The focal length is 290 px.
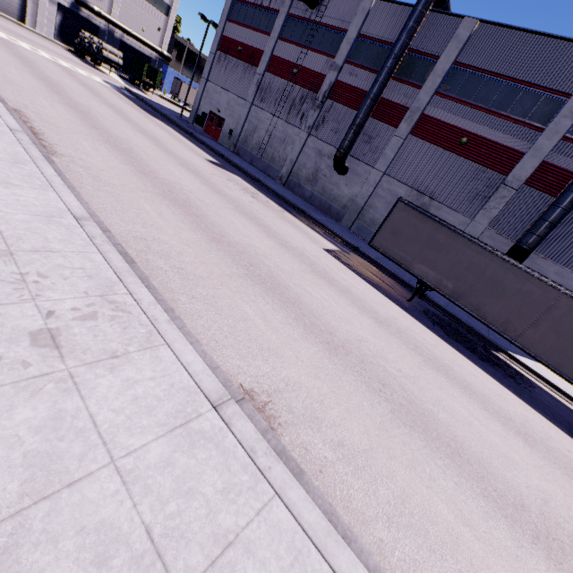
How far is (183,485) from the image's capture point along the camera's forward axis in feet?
9.53

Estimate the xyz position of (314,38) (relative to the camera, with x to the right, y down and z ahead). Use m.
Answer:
(2.41, -21.17, 24.50)

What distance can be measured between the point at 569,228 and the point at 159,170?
22114 mm

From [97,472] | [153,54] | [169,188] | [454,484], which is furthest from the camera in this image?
[153,54]

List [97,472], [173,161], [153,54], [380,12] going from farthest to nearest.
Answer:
[153,54], [380,12], [173,161], [97,472]

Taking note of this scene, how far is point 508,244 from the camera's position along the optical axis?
58.7ft

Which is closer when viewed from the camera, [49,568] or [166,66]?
[49,568]

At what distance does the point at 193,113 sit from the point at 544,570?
134ft

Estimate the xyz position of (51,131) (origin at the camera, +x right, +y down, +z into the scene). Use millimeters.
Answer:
(-8466, -5596, 10320)

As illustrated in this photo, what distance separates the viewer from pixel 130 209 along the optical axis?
321 inches

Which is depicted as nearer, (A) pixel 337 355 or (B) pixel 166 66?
(A) pixel 337 355

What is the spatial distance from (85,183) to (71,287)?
5344 millimetres

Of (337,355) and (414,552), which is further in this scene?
(337,355)

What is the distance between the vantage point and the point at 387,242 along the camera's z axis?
48.8 feet

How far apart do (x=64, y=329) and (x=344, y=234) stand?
1887cm

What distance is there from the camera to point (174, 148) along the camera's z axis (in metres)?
18.4

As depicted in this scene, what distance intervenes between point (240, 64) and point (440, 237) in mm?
28334

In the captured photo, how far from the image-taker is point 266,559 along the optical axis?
107 inches

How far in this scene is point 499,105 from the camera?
17.8 meters

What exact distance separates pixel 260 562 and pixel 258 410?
1904 mm

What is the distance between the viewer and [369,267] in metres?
16.8

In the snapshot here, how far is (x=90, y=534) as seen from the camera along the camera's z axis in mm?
2311

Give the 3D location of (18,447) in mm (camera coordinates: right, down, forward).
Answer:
(-2380, 1426, 2543)
